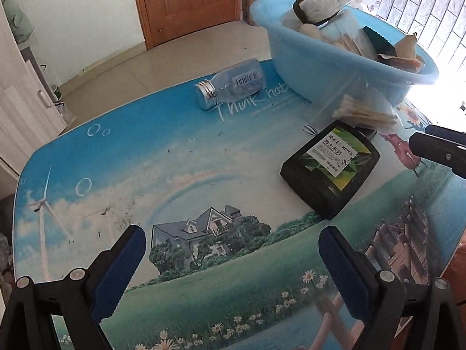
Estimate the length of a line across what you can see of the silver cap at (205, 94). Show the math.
True size ≈ 3.1 cm
Opposite edges: (202, 80), (210, 109)
Apparent size = √((210 - 202)² + (109 - 80)²) = 30 px
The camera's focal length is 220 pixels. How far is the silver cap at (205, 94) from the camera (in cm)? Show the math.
Depth = focal length × true size / apparent size = 220 × 3.1 / 30 = 22.7 cm
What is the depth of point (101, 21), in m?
1.015
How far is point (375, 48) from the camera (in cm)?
18.9
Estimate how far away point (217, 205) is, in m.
0.178
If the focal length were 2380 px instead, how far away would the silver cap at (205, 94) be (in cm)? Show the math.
Depth = focal length × true size / apparent size = 2380 × 3.1 / 30 = 245.9 cm
